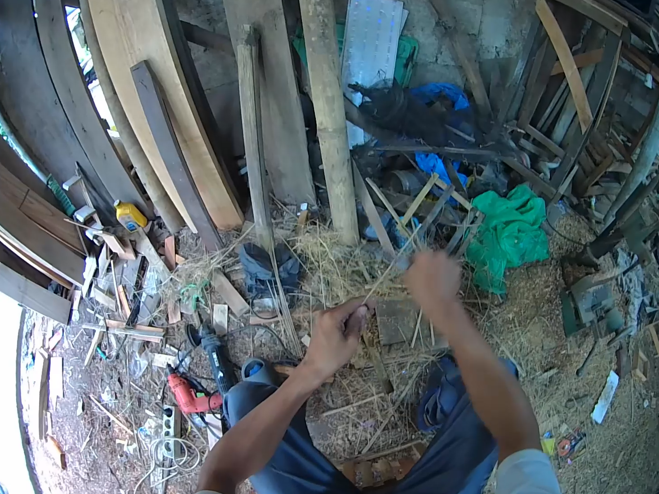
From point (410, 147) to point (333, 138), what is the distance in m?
0.34

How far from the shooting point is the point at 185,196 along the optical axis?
82.5 centimetres

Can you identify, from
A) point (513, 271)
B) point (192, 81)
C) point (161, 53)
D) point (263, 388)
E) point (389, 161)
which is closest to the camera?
point (263, 388)

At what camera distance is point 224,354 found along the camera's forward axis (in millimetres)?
859

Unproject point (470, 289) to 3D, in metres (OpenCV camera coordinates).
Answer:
(0.465, 0.139, 0.824)

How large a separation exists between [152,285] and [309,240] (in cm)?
71.9

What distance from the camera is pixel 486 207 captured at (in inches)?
31.70

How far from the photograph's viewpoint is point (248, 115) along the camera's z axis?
0.69 meters

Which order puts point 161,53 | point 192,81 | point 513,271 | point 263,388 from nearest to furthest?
1. point 263,388
2. point 161,53
3. point 192,81
4. point 513,271

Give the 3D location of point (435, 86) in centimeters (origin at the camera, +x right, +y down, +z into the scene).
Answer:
(50.8, -79.1, 112.1)

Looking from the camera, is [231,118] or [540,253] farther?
[231,118]

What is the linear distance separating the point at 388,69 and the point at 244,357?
1.18 m

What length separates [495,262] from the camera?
2.523 feet

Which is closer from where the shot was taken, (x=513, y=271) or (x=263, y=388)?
(x=263, y=388)

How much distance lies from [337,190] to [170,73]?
2.034 feet

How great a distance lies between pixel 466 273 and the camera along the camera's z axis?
0.82 meters

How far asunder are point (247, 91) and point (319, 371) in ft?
2.31

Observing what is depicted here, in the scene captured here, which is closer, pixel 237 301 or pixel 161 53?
pixel 161 53

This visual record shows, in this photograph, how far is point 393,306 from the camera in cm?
65.6

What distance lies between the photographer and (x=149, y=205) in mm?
1107

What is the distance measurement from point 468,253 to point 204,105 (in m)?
1.02

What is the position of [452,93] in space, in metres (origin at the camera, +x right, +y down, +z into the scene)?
(0.580, -0.742, 1.082)

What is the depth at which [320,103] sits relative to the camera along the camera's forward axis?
65.1 centimetres
